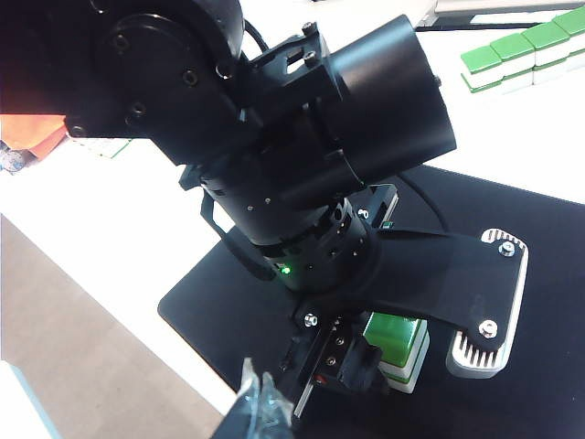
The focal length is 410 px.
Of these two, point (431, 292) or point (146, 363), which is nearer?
point (431, 292)

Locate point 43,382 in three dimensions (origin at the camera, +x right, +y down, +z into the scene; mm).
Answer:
(-910, 588, 1490)

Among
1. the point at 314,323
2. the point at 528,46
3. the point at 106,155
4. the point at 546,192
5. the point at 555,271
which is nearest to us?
the point at 314,323

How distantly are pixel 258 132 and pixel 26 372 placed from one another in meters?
1.82

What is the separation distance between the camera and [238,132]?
158 millimetres

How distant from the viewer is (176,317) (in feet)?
1.38

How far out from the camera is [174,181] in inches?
23.84

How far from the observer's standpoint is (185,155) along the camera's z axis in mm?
163

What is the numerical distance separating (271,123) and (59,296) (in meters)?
1.93

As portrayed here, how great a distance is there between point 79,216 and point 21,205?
0.20 m

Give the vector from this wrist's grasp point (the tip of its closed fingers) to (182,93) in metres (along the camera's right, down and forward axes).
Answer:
(-0.032, -0.081, 0.051)

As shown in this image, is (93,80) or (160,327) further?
(160,327)

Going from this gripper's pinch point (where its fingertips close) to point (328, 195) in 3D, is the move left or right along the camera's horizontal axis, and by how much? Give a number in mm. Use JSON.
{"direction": "right", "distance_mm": 23}

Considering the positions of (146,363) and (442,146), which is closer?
(442,146)

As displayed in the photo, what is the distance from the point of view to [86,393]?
1381mm

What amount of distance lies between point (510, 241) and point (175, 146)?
163 millimetres

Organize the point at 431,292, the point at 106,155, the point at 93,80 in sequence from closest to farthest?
the point at 93,80 < the point at 431,292 < the point at 106,155

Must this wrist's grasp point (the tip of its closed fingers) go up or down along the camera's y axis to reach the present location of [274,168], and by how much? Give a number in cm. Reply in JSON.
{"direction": "up", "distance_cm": 5.8}

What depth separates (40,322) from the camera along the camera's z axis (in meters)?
1.72

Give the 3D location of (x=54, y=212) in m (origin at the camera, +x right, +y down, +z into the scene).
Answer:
(-0.398, -0.009, 0.683)

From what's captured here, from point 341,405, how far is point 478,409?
9.2 cm

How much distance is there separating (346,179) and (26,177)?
861 mm

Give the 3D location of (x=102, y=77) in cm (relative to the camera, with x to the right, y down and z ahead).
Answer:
(-6.7, -4.8, 14.4)

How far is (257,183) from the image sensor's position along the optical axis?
0.18 meters

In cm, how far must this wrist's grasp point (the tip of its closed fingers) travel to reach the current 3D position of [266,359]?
26.9

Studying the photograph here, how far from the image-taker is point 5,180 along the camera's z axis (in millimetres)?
863

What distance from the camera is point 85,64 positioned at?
0.14 metres
